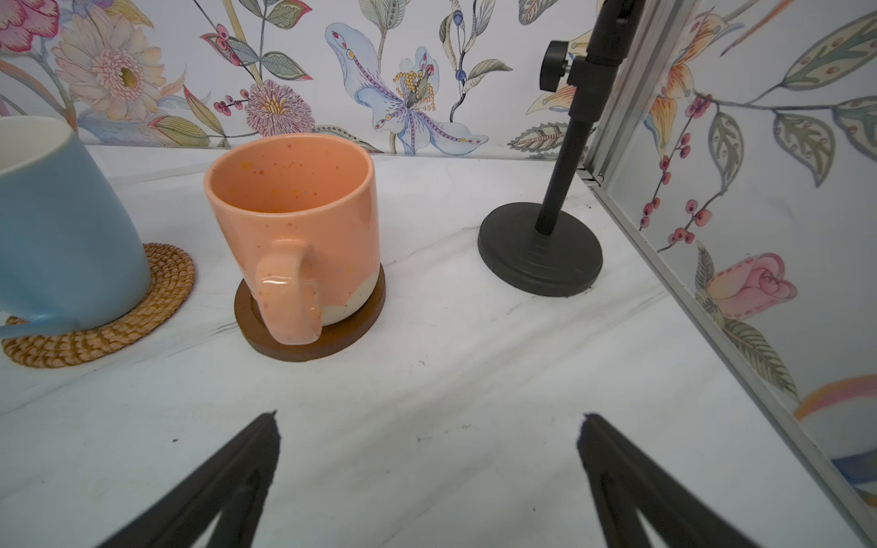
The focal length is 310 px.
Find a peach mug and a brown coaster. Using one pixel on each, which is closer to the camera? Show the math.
Peach mug: pixel (290, 191), depth ~ 21.7 cm
Brown coaster: pixel (71, 349), depth ~ 19.3 cm
Compare the depths: 19.3 < 21.7
Answer: brown coaster
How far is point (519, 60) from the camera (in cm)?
39.2
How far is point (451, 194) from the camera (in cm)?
35.8
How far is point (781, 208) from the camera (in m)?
0.255
